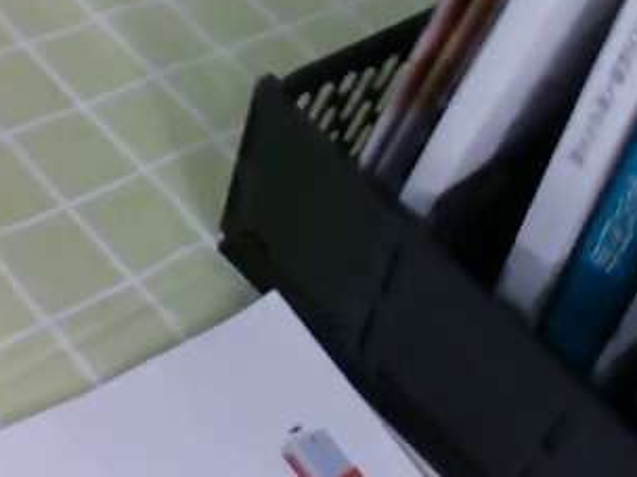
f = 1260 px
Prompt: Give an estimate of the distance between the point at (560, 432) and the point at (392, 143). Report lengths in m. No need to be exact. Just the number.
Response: 0.12

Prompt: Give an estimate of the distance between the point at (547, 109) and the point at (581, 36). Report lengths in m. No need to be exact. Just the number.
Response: 0.04

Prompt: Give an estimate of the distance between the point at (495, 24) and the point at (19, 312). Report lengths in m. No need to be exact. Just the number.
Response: 0.22

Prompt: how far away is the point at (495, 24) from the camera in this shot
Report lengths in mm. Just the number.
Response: 399

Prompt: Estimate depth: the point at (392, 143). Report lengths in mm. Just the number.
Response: 466

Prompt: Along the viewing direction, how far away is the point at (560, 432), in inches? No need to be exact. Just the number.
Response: 16

